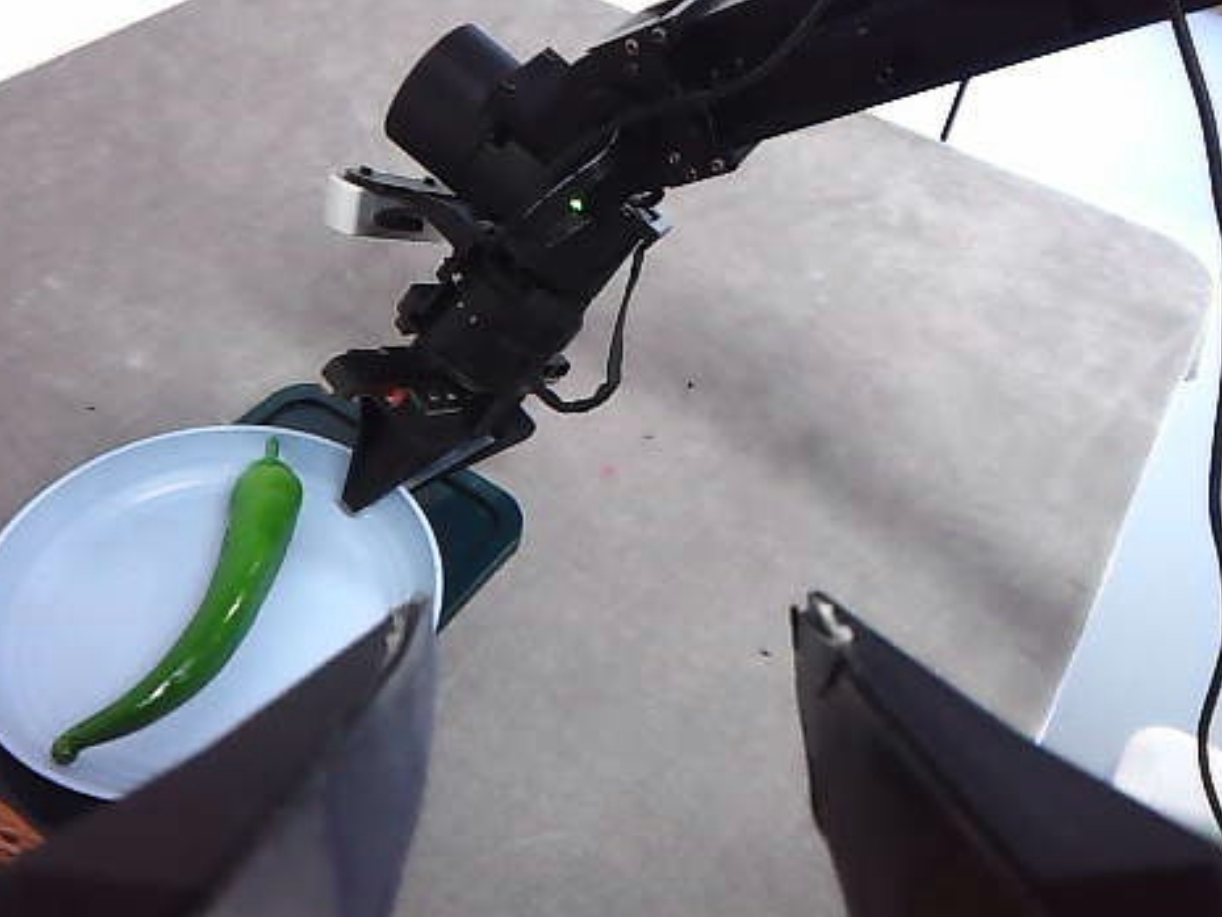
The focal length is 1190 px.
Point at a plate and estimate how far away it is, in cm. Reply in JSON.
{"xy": [88, 584], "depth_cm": 54.8}
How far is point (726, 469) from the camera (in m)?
0.660
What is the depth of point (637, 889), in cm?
48.7
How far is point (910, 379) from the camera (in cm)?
73.4
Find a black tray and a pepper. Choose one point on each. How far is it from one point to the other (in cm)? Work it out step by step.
Black tray: pixel (474, 513), depth ≈ 60.9 cm
Pepper: pixel (269, 487), depth ≈ 57.4 cm
Offset across the image ≈ 9.6 cm
Depth offset = 60.9 - 57.4 = 3.5 cm
Total distance = √(offset across the image² + depth offset²) = √(9.6² + 3.5²) = 10.2 cm
